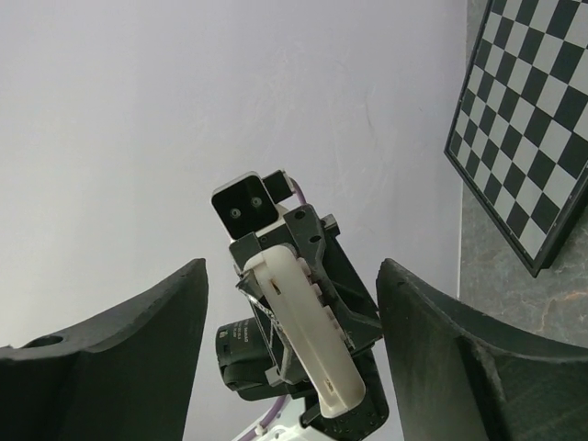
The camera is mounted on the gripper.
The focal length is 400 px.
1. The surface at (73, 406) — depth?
0.059 m
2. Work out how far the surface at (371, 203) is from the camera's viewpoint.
0.737 m
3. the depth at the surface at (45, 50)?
0.686 m
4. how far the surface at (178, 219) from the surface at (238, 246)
0.475 m
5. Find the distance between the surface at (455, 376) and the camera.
0.077 m
